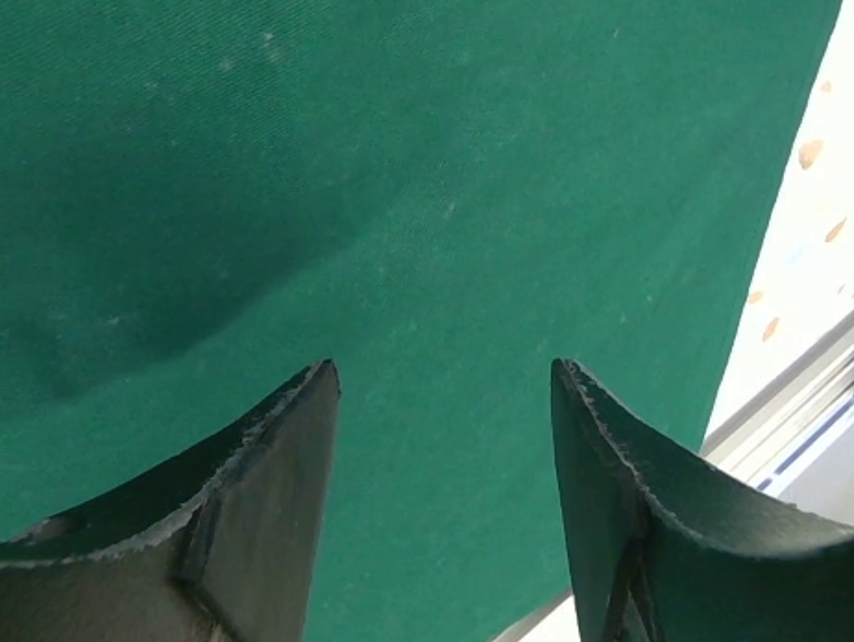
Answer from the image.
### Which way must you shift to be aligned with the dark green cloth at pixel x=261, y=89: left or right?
I'm going with left.

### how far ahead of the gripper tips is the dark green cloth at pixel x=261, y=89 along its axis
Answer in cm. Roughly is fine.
Around 4 centimetres forward.

